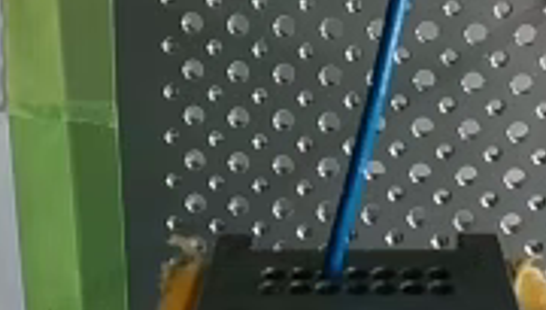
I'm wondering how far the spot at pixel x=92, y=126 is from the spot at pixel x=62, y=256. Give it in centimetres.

Close to 6.5 cm.

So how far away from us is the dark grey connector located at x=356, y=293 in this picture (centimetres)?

Approximately 11.8 cm.

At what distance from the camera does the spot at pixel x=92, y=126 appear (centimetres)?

Looks like 41.1 cm.

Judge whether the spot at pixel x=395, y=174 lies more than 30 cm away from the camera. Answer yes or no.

Yes.

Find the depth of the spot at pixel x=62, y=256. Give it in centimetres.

It's about 43.0 cm away.

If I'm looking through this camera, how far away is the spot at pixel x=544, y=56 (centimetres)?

It's 36.7 cm away.

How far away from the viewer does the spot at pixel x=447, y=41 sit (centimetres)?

I'd estimate 37.0 cm.

